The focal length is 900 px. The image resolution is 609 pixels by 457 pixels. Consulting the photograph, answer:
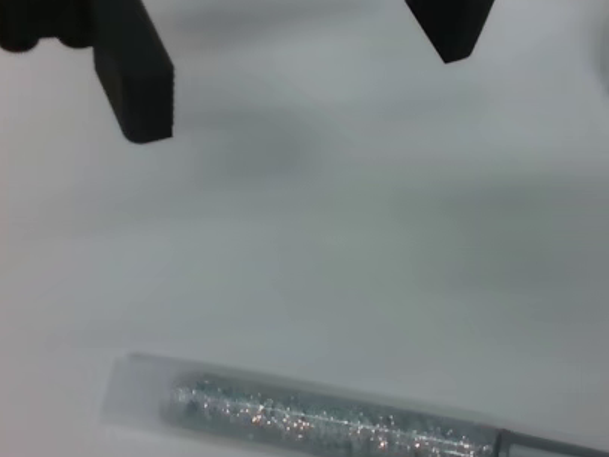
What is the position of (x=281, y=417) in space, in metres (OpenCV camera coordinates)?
(-0.006, 0.046, 0.219)

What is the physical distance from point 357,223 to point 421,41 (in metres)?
0.082

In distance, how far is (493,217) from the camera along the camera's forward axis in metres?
0.262

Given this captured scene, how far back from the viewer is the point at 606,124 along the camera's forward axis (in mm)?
280

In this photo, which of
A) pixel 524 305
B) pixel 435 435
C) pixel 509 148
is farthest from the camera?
pixel 509 148

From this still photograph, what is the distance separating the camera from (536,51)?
11.94 inches

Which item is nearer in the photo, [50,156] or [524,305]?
[524,305]

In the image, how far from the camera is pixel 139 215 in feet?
0.897

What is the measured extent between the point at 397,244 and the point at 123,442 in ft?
0.301

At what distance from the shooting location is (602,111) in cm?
28.4

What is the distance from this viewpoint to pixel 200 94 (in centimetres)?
30.4

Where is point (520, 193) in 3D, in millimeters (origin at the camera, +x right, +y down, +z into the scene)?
(64, -11, 266)

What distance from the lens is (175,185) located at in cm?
28.0

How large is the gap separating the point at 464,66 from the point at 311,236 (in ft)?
0.283

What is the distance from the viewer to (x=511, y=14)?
31.6cm

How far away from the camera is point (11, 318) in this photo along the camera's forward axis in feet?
0.836

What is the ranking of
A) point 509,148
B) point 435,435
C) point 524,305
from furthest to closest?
1. point 509,148
2. point 524,305
3. point 435,435

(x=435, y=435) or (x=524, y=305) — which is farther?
(x=524, y=305)

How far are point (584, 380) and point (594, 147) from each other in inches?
3.23

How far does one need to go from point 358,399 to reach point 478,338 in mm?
36

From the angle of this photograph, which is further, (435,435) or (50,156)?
(50,156)

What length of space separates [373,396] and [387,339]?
17mm

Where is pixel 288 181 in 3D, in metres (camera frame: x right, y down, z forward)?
(-0.005, -0.014, 0.277)
